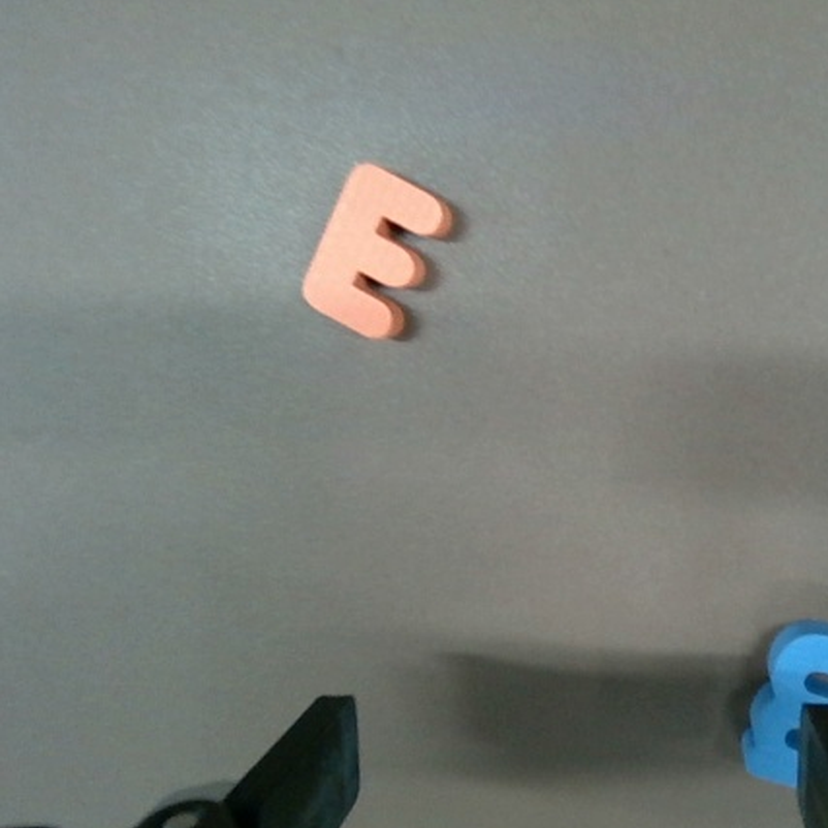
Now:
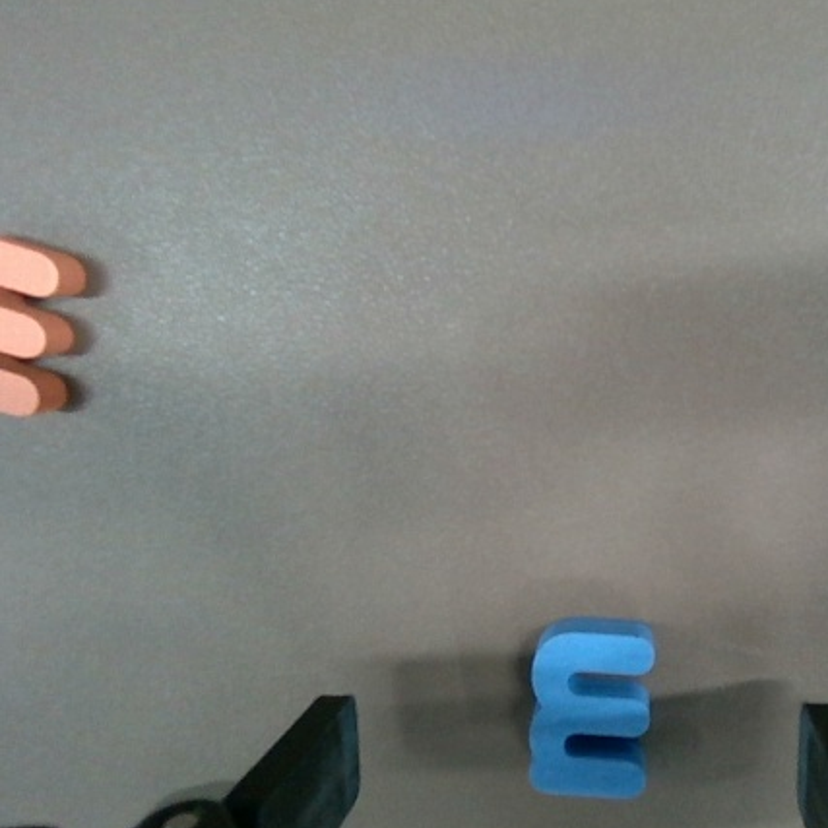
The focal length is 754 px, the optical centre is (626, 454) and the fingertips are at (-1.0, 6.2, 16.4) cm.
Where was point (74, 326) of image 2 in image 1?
[428, 265]
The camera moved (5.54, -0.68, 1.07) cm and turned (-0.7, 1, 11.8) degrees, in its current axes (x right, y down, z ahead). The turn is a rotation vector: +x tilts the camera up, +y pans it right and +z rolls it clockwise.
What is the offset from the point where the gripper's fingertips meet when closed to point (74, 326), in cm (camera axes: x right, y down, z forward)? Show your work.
In image 1: (428, 265)
Lens distortion: small
Without the rotation = (428, 265) rotated by (0.7, -1, -11.8) degrees = (378, 301)
Shift in x = 378 - 74 = 304 px
Pixels from centre = 378 - 626 = -248 px
Depth = (focal length * move right - pixels from centre * move ahead) / shift = (754 * 5.54 - (-248) * 1.07) / 304 = (4177.16 - (-265.36)) / 304 = 4442.52 / 304 = 14.6 cm
Right of the camera = (x - centre x) * depth / focal length = (74 - 626) * 14.6 / 754 = -10.7 cm
Down from the camera = (y - centre y) * depth / focal length = (326 - 454) * 14.6 / 754 = -2.5 cm
Offset = (right, down, depth) - fingertips = (-10.7, -2.5, 14.6) - (-1.0, 6.2, 16.4) = (-9.7, -8.7, -1.8) cm
Between the fingers? no
